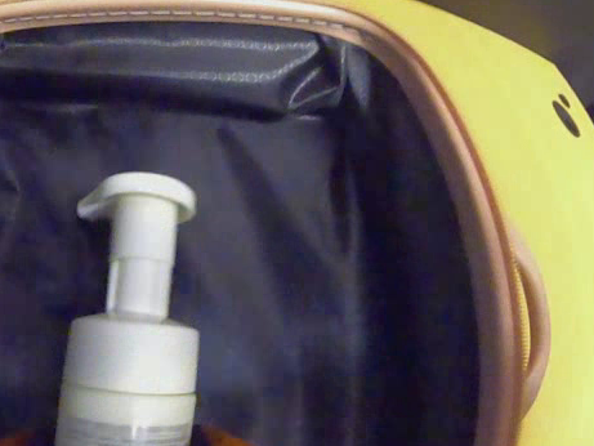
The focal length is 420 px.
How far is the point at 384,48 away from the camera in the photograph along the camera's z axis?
19.7cm

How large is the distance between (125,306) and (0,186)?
90mm

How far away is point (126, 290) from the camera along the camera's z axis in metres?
0.104

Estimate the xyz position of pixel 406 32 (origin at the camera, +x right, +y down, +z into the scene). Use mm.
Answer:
(109, -173, 308)

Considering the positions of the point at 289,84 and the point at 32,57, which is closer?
the point at 32,57

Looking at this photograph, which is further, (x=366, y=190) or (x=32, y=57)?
(x=366, y=190)

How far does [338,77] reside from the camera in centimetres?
20.2

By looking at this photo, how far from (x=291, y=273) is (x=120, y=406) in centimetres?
10.9

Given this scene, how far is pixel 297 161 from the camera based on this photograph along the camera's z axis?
20.3cm

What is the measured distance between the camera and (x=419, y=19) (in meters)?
0.320

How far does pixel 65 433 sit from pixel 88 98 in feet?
0.494

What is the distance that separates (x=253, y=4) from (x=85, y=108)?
9.3 centimetres

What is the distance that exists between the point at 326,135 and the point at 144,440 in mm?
179

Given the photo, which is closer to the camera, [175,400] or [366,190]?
[175,400]

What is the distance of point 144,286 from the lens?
0.106 meters

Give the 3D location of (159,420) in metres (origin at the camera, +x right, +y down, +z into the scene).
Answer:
(-0.033, 0.061, 0.095)

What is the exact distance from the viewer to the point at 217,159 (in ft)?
0.608

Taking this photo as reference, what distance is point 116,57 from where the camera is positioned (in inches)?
5.71

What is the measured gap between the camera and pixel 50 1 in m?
0.118

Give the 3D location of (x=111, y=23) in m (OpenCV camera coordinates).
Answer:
(-0.065, -0.094, 0.138)

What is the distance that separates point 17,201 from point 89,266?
0.044 m
